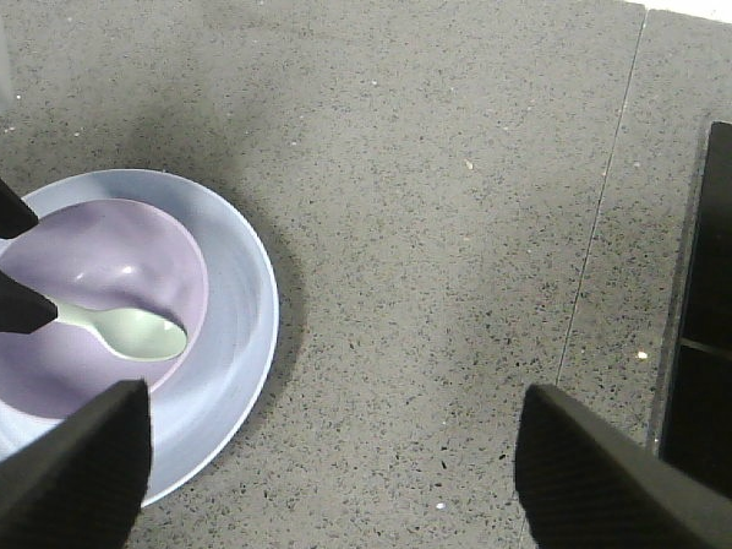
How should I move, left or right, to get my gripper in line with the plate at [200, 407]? Left
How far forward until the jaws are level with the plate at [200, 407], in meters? Approx. 0.213 m
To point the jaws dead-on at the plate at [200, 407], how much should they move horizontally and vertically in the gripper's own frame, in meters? Left 0.084 m, down 0.134 m
